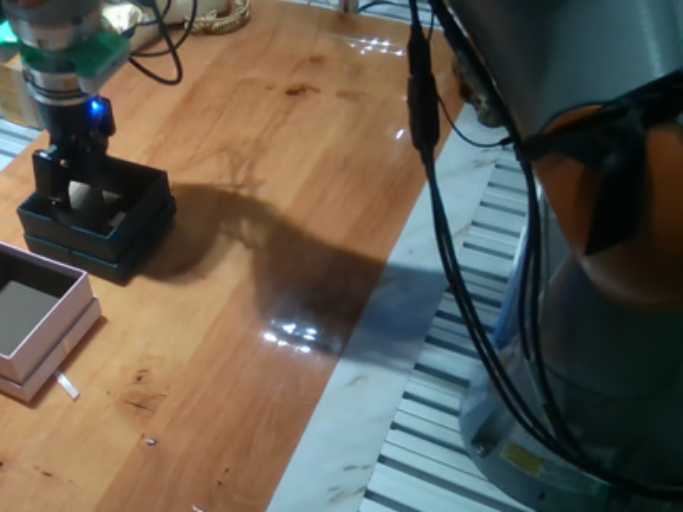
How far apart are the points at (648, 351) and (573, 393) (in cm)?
6.9
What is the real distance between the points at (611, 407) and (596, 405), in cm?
1.2
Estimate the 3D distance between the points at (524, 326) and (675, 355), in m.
0.122
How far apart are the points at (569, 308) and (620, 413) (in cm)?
9.8
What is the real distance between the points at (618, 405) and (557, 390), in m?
0.049
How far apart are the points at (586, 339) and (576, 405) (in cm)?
5.9
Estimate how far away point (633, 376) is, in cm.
64.6
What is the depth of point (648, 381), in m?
0.645
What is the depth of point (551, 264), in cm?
70.7
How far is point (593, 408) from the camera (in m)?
0.666
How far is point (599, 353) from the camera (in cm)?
65.5
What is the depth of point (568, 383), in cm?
66.8
